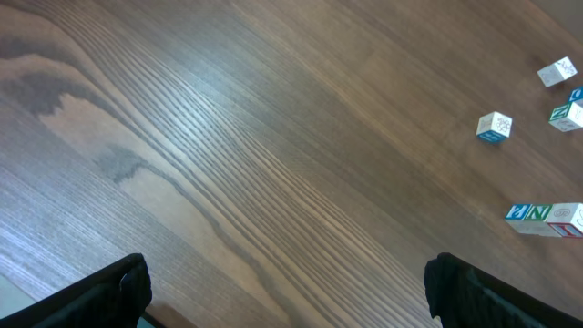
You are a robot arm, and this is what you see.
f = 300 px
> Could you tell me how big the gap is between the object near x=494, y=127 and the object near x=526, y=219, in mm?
Approximately 93 mm
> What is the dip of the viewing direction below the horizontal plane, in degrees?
Approximately 76 deg
